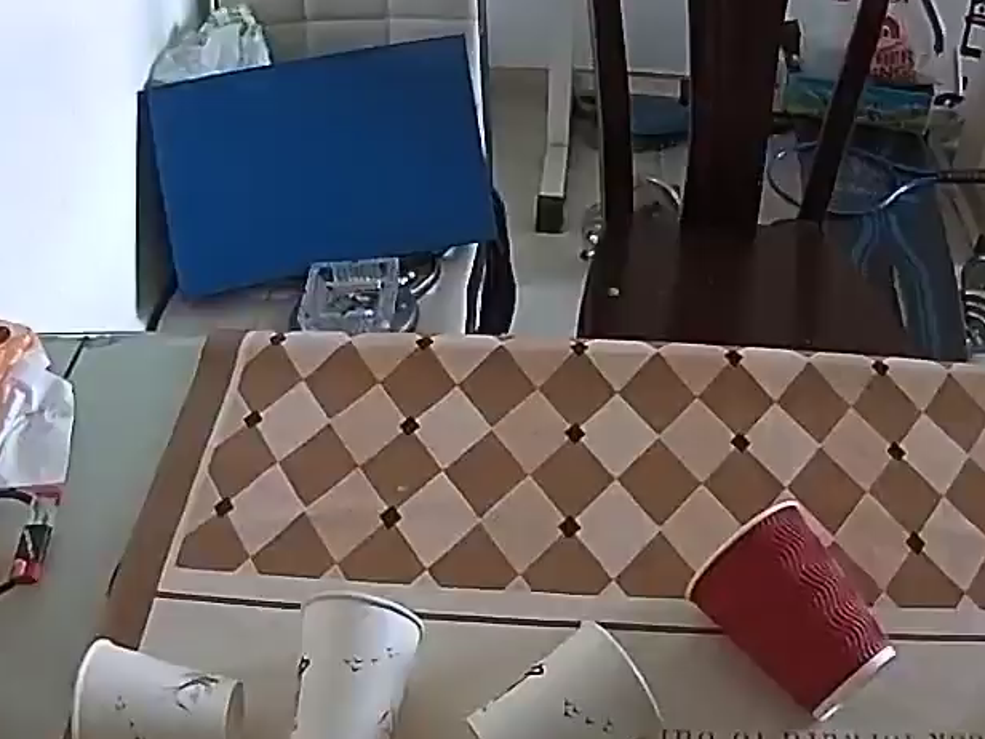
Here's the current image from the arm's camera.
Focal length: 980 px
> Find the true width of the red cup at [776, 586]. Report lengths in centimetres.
roughly 7.7 cm
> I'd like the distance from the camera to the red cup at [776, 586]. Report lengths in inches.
roughly 22.1 in
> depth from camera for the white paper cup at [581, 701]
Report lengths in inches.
roughly 20.7 in
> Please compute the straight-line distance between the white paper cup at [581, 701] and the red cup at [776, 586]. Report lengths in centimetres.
roughly 13.5 cm
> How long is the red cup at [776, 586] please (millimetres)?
roughly 116 mm
